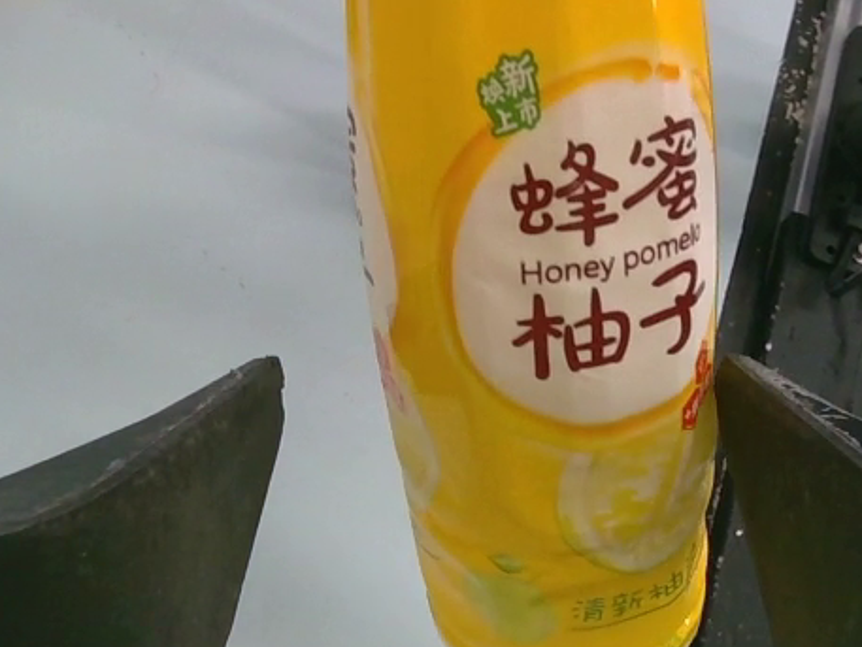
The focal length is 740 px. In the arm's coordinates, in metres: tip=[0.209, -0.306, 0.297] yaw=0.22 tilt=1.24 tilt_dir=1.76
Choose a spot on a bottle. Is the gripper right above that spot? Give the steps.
Bottle: at (532, 132)
Spot straight below the gripper: (499, 372)
Error right in the picture ≈ -0.001 m
Error up in the picture ≈ 0.019 m
Picture right, in the arm's axes = (cos(yaw), sin(yaw)) = (cos(0.22), sin(0.22)) = (0.976, 0.218)
Picture up, in the arm's axes = (-sin(yaw), cos(yaw)) = (-0.218, 0.976)
Move = error right · picture right + error up · picture up = -0.001 · (0.976, 0.218) + 0.019 · (-0.218, 0.976) = (-0.005, 0.018) m
Goal = tip + move = (0.209, -0.306) + (-0.005, 0.018) = (0.204, -0.288) m
Length of the move = √((-0.005)² + 0.018²) = 0.019 m
Lined up (within 0.02 m)? 0.019 < 0.02, so yes
